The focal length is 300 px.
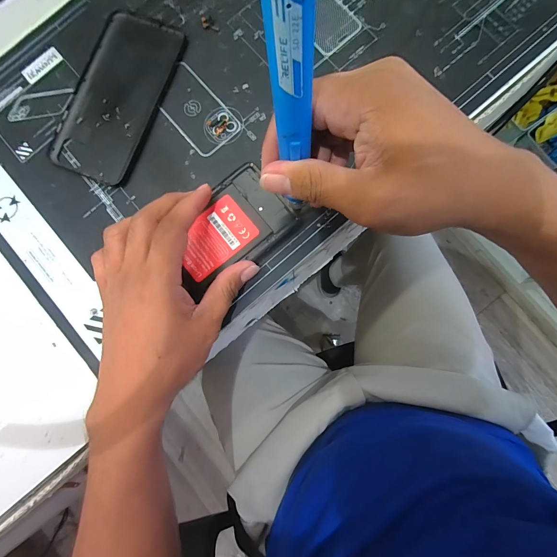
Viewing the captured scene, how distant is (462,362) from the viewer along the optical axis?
1.268ft

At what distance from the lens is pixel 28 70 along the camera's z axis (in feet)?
1.043

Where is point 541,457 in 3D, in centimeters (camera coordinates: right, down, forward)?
(32.3, 22.1, 34.6)

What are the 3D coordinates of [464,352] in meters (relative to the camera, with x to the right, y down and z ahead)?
(0.253, 0.103, 0.397)

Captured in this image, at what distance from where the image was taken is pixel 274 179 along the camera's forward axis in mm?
181

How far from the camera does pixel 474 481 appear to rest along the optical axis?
0.705 ft

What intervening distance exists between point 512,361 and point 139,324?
1.209m

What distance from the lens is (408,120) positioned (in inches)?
5.83

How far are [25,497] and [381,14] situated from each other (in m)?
0.537

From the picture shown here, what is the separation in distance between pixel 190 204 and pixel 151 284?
68 mm

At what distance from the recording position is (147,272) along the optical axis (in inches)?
8.22

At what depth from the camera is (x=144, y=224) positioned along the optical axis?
230 millimetres

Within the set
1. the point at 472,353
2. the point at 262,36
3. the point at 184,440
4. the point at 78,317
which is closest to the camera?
the point at 78,317

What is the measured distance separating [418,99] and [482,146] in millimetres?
42

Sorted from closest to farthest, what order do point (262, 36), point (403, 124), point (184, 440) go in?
point (403, 124) → point (262, 36) → point (184, 440)

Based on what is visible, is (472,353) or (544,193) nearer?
(544,193)

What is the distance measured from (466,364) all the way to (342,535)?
0.273 m

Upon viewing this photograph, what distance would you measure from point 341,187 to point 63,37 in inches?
13.34

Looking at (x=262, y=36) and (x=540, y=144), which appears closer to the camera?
(x=262, y=36)

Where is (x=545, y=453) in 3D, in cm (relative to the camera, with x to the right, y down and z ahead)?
(32.5, 21.4, 34.2)

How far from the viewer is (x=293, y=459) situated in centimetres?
35.3

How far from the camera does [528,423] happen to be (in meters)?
0.331
